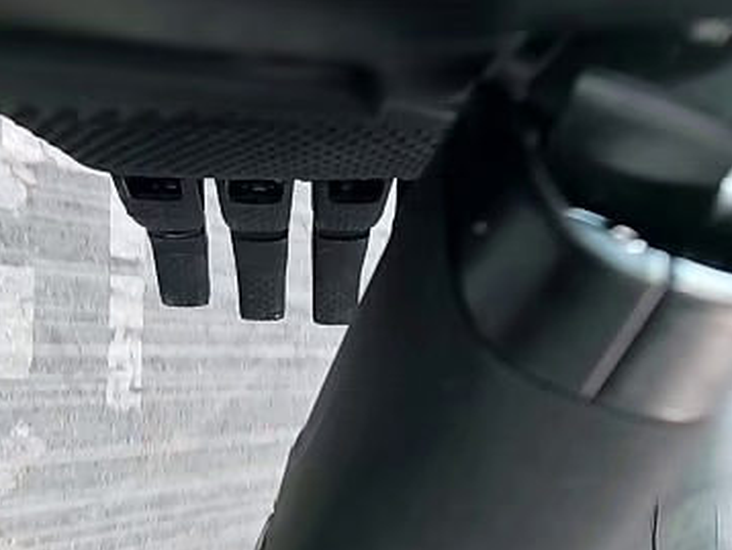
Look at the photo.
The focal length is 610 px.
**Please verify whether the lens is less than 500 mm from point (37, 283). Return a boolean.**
false

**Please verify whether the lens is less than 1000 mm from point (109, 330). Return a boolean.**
true

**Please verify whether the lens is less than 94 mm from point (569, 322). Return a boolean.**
true

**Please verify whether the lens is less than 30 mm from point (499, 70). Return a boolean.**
false

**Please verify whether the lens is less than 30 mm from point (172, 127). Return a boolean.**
false

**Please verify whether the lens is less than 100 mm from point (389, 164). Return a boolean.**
true

